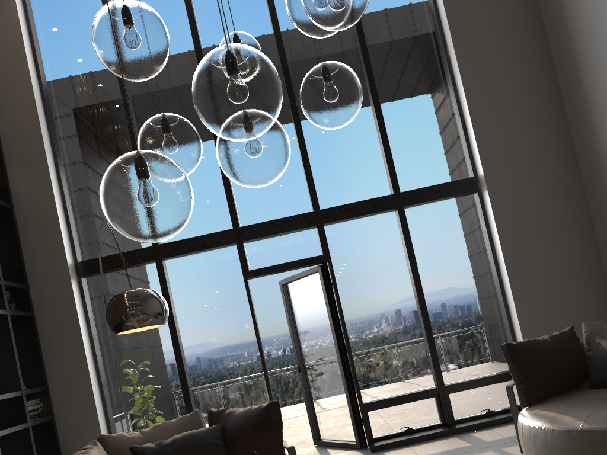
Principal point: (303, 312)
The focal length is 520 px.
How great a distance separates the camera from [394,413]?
5.38m

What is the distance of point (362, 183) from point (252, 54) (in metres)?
4.35

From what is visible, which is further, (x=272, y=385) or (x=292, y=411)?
(x=272, y=385)

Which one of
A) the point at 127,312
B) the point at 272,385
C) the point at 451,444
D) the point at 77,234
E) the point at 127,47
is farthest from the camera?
the point at 272,385

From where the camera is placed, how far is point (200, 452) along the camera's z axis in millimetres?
3531

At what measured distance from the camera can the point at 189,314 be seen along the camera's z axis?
545 cm

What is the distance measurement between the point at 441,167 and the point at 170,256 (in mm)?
3004

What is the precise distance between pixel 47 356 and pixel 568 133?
224 inches

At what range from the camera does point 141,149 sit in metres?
1.88

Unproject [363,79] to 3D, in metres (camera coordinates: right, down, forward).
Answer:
(0.64, -2.50, 5.56)

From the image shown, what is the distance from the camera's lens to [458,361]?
5.42 meters

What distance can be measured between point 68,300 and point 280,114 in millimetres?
2923

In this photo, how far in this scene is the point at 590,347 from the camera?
4.17m

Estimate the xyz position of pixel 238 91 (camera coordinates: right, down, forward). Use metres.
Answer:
(-0.16, -0.54, 1.27)

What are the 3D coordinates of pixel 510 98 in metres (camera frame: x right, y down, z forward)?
(2.10, -2.17, 5.27)

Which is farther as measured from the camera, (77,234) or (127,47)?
(77,234)

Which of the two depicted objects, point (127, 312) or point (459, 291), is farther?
point (459, 291)

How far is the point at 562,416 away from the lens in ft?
11.1

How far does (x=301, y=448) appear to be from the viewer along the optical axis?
6.02 m

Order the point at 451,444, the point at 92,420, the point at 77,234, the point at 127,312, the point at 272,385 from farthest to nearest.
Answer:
the point at 272,385 > the point at 77,234 > the point at 92,420 > the point at 451,444 > the point at 127,312

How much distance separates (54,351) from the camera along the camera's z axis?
5.16 meters

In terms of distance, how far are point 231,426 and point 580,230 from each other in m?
3.99

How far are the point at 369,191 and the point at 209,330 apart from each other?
2.24 m
